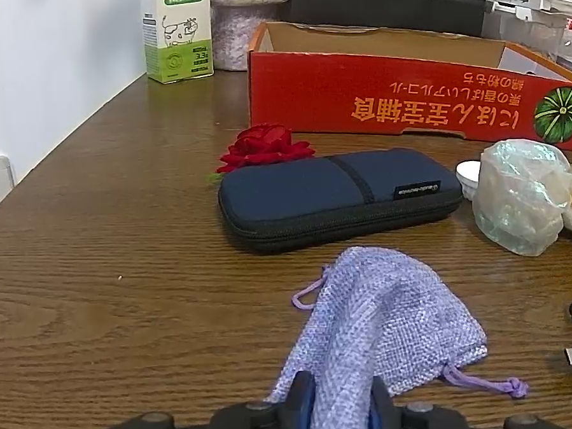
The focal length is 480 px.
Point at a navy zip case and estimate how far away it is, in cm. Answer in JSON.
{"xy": [336, 203], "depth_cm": 24.5}
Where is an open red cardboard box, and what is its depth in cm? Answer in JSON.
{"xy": [406, 102], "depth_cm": 38.3}
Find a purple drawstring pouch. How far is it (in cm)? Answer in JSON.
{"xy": [380, 312], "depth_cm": 17.0}
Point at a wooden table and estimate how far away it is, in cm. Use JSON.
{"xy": [88, 293], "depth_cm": 21.3}
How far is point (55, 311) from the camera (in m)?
0.201
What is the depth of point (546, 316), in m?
0.219
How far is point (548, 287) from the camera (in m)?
0.238
